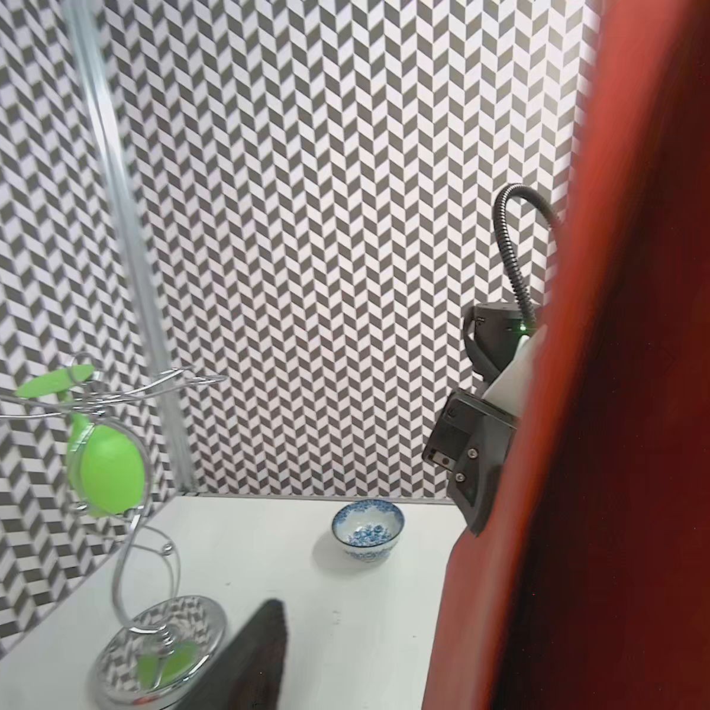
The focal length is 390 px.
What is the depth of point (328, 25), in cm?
62.4
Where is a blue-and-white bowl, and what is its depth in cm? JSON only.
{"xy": [367, 526], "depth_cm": 68.5}
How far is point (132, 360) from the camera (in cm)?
76.4
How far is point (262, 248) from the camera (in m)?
0.741
